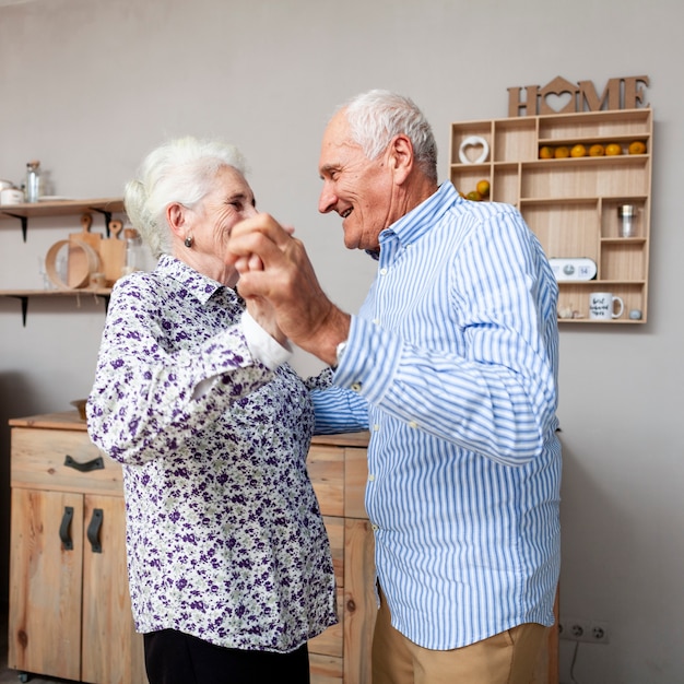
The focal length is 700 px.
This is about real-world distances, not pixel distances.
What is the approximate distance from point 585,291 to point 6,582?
125 inches

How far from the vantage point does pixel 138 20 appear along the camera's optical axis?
135 inches

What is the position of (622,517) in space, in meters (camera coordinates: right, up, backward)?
(1.12, -0.70, -2.81)

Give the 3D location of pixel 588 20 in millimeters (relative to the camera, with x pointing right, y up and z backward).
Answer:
(979, 1279, -2793)

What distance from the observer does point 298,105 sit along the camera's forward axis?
10.4 feet

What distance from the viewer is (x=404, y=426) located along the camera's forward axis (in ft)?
4.22

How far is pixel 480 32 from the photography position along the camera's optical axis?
2.92 m

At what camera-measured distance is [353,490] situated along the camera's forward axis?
2439 millimetres

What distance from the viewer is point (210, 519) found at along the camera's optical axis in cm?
124

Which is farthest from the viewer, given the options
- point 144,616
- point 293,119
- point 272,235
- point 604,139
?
point 293,119

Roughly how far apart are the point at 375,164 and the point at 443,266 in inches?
11.4

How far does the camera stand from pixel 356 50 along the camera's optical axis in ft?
10.1

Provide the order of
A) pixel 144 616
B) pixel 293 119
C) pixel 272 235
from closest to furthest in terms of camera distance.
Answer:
pixel 272 235 < pixel 144 616 < pixel 293 119

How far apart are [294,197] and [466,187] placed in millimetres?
774

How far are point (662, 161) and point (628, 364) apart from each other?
80cm

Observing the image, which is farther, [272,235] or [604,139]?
[604,139]

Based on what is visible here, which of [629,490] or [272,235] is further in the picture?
[629,490]

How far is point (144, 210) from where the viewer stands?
55.6 inches

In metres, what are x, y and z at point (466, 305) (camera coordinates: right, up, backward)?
(0.19, 0.06, -1.06)

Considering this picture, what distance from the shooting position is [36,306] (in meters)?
3.60

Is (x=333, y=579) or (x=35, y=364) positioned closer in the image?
(x=333, y=579)

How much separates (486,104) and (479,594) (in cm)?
227

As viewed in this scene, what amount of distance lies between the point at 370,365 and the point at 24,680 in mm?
2760
